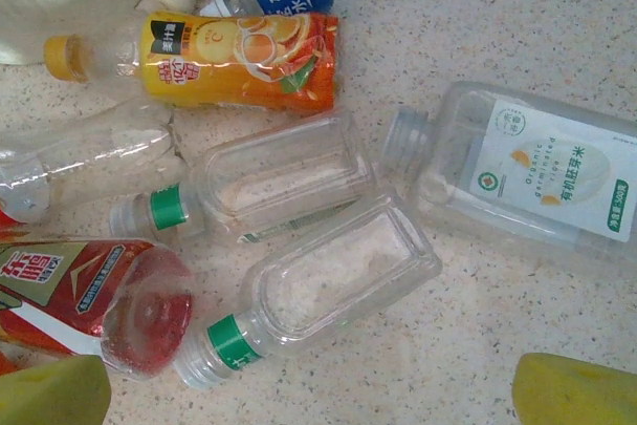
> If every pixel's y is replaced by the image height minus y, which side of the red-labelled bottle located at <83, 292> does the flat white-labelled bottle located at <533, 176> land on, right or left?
right
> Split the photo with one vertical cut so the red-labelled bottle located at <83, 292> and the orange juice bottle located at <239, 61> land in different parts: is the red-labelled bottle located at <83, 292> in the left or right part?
left
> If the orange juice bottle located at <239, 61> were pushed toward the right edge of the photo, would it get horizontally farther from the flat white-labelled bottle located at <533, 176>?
no
